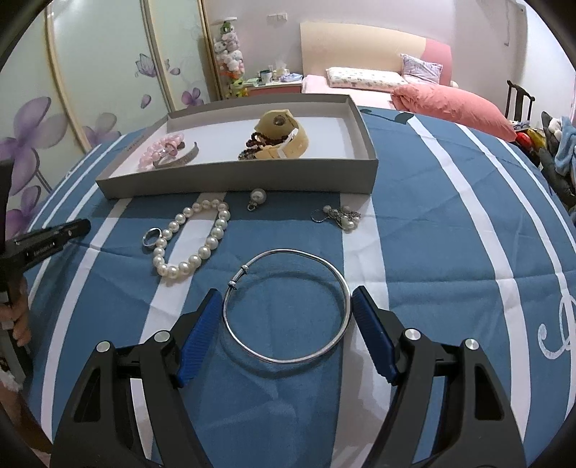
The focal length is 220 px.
[INFO] lens-to-point (337, 361) distance: 10 cm
[INFO] camera range to point (392, 279): 13 cm
[INFO] point (225, 173) / point (176, 94) distance: 167 cm
